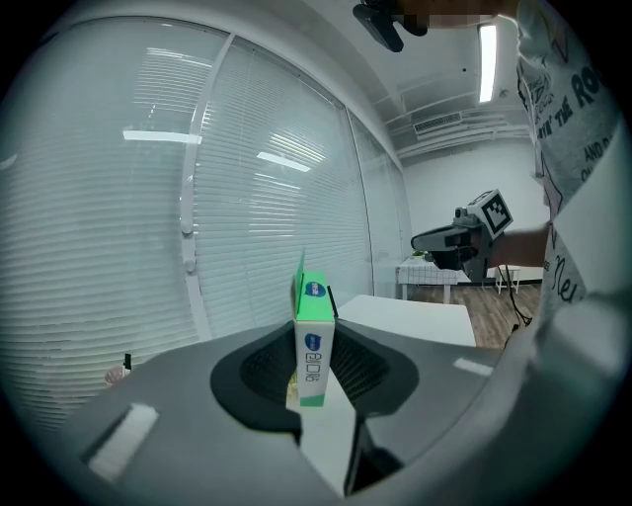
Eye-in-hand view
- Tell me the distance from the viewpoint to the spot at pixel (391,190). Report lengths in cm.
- Around 175.9 cm
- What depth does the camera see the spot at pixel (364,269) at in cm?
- Around 103.5 cm
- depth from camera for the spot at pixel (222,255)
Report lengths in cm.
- Around 40.8 cm
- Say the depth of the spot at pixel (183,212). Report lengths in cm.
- Around 31.1 cm
